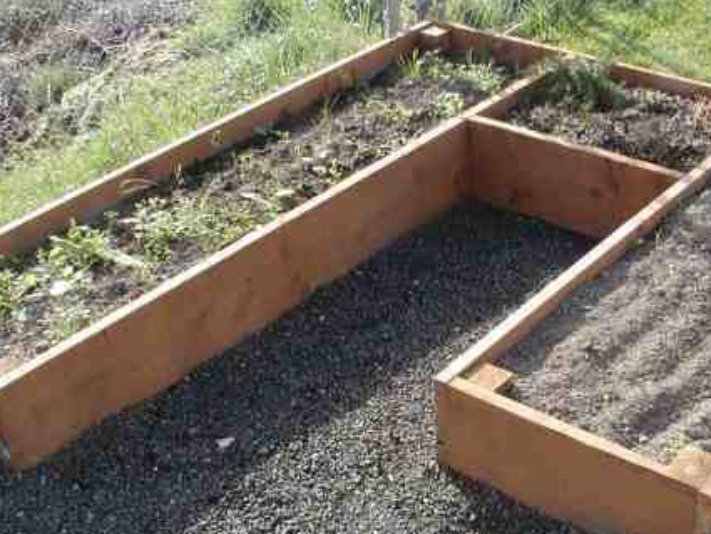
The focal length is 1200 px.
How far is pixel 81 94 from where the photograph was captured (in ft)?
23.1

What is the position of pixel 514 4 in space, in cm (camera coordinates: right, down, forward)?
(95, -157, 724)

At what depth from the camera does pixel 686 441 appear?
3539mm

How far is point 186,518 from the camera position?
382 centimetres

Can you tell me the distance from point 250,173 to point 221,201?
0.82 ft

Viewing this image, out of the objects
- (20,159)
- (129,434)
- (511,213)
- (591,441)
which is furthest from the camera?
(20,159)

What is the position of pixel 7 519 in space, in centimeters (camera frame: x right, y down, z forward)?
(-111, 81, 386)

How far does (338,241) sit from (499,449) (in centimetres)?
145

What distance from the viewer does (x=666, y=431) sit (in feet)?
11.9

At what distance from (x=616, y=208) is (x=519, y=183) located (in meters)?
0.48

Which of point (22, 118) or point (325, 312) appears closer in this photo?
point (325, 312)

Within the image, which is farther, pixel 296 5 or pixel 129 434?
pixel 296 5

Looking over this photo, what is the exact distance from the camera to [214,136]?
5341 mm

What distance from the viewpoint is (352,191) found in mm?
4906

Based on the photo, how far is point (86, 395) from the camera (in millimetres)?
4130

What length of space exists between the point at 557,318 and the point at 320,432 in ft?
3.00

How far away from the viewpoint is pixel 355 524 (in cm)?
374

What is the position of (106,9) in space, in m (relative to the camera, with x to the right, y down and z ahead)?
(-1.66, -1.72, 8.21)

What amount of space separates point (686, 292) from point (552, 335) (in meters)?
0.55

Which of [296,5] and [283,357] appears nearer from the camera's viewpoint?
[283,357]

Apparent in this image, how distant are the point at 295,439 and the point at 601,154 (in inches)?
73.7

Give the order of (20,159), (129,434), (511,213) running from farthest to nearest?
(20,159)
(511,213)
(129,434)

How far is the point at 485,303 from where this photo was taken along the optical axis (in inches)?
189
